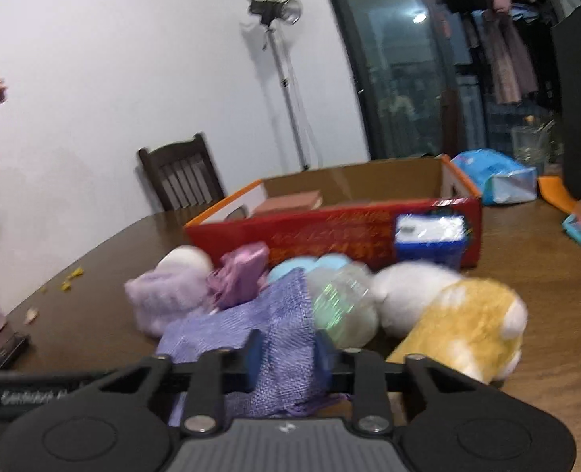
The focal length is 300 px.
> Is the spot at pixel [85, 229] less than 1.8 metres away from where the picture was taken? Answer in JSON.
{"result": true}
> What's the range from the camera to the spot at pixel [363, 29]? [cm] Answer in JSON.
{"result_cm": 155.3}
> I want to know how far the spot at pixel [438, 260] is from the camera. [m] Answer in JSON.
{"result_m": 0.188}
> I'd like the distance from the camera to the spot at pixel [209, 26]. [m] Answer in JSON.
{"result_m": 1.320}
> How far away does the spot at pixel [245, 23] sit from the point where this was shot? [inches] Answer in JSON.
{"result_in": 63.9}
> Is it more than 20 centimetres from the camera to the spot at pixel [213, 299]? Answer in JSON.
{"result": true}
